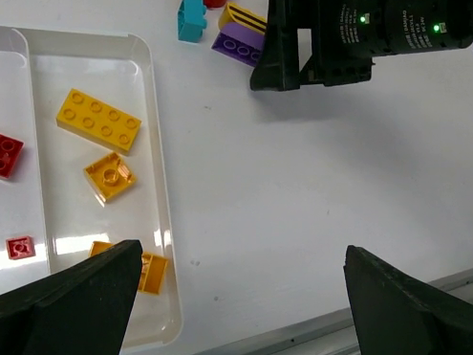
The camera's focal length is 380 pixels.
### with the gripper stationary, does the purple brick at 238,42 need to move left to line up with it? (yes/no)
No.

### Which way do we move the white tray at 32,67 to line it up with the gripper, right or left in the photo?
right

